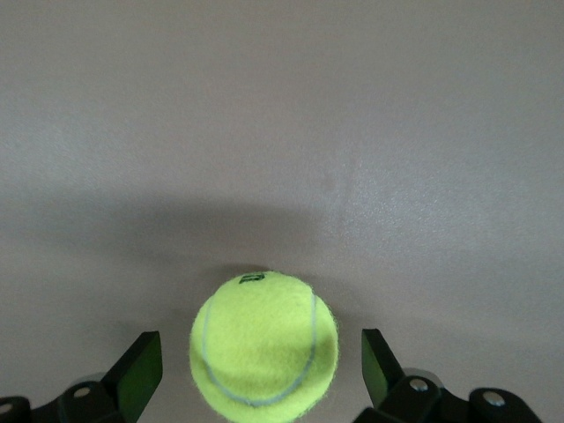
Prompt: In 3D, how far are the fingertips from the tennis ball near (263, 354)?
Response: Distance is 32 mm.

